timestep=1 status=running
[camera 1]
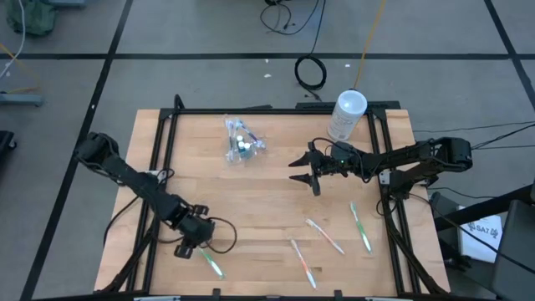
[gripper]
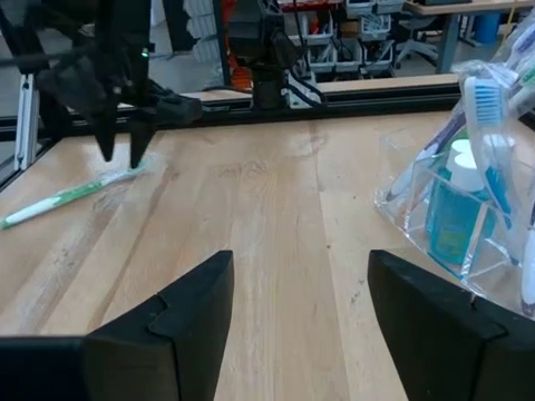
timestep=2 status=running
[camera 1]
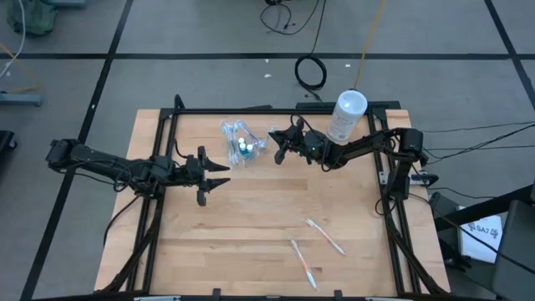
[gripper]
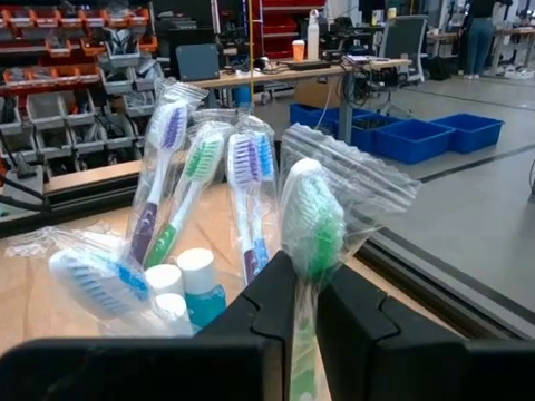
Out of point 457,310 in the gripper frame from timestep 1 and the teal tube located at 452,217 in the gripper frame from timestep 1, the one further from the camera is the teal tube located at 452,217 in the gripper frame from timestep 1.
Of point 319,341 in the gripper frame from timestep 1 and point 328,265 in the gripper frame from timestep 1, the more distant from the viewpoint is point 328,265 in the gripper frame from timestep 1.
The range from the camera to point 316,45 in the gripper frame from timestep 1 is 202.6 centimetres.
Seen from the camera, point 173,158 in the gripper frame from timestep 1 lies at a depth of 51.4 centimetres.
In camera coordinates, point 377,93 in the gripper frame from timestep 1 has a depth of 60.4 centimetres.
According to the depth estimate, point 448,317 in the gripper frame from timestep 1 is 6.7 centimetres from the camera.
